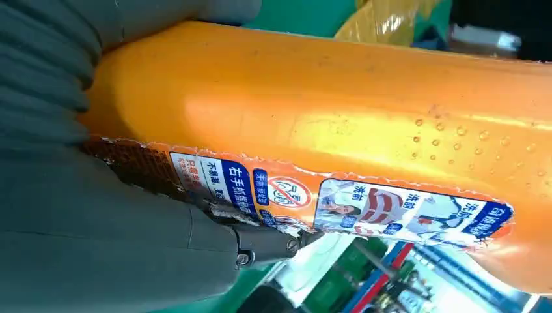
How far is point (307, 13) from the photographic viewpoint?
39.0cm

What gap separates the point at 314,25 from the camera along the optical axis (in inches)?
16.19

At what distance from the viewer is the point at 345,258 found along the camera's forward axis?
76.74 inches

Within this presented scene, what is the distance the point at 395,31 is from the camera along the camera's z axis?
56.9 centimetres

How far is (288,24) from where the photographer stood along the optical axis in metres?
0.38

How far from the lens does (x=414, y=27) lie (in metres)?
0.61

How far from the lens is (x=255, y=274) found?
0.68 metres

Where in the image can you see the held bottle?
[338,117]
